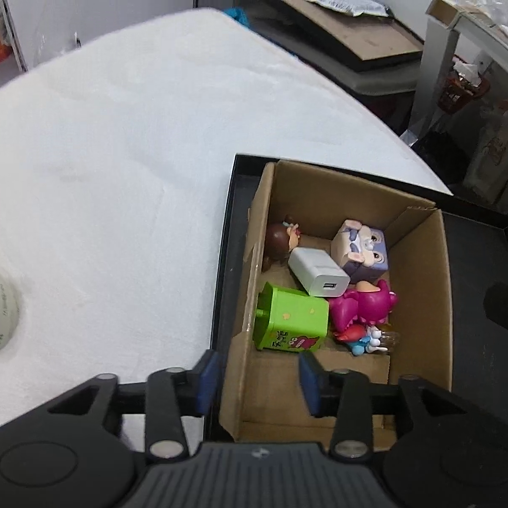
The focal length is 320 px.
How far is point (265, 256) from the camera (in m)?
0.274
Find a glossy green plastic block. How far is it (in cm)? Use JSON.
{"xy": [292, 322], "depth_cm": 23.1}
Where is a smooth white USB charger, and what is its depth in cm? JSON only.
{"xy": [320, 273], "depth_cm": 24.4}
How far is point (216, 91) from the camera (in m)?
0.381
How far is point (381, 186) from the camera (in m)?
0.232
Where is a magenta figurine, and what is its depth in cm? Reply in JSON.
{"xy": [360, 305], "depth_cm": 26.1}
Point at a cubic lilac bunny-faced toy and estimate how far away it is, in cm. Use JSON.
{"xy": [364, 250], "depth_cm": 26.7}
